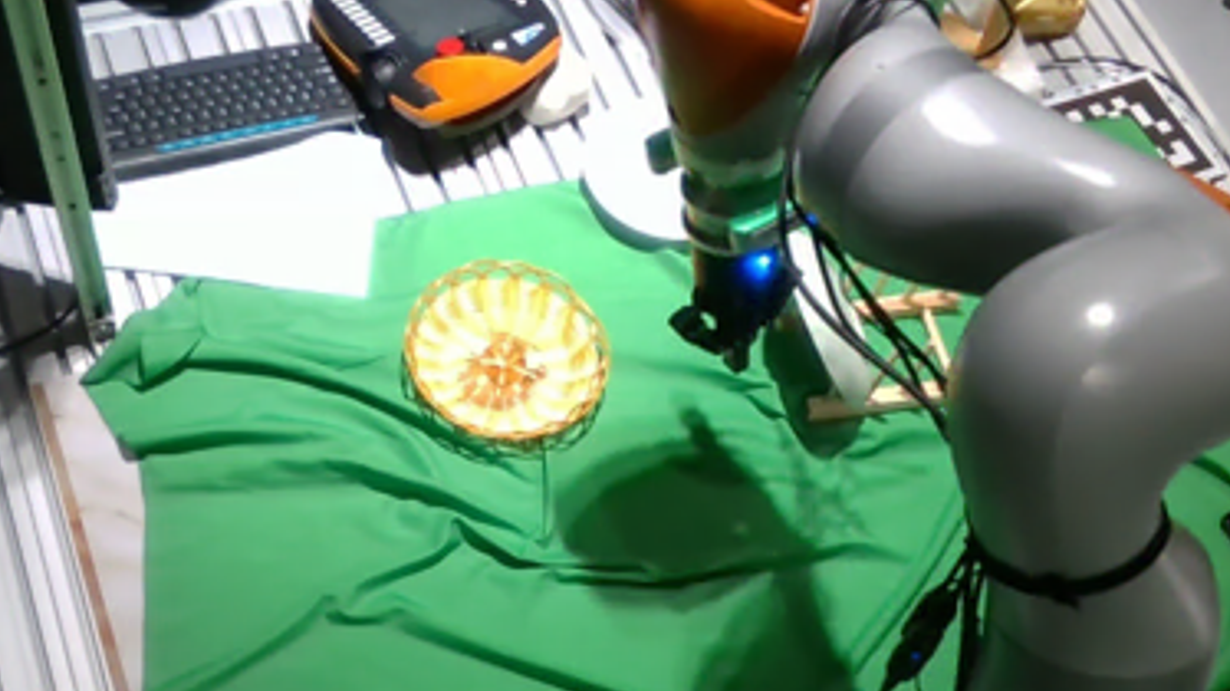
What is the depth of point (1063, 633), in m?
0.857
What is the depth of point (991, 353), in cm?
77.5
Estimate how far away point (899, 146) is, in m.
0.872
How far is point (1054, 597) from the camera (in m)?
0.841
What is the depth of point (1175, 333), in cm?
74.7
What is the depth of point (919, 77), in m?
0.884
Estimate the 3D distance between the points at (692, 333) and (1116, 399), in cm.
54.2
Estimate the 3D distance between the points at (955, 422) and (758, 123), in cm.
34.7
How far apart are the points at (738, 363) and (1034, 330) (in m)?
0.567
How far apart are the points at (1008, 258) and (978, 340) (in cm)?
11.8
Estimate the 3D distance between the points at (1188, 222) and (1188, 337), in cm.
8.0
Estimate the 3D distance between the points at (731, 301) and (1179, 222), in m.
0.491
